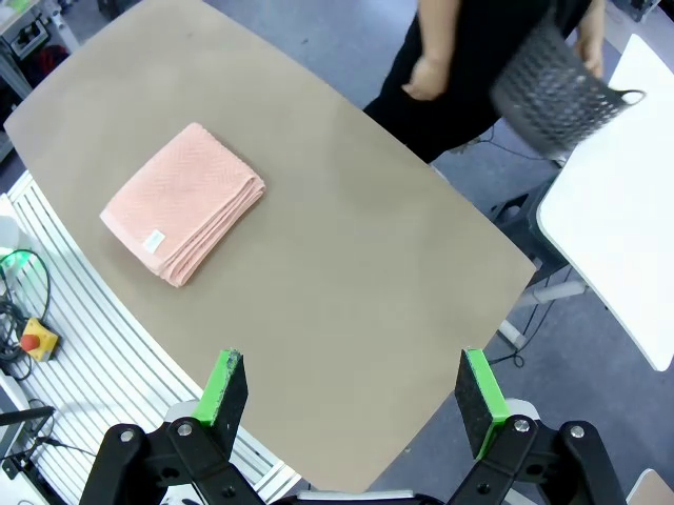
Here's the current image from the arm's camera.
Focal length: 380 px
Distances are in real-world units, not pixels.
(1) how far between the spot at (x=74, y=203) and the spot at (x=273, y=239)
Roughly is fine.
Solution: Best guess: 43 cm.
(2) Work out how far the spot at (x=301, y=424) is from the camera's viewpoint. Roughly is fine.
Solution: The depth is 61 cm.
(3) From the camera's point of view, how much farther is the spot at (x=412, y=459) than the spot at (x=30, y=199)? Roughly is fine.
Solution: Just about 73 cm.
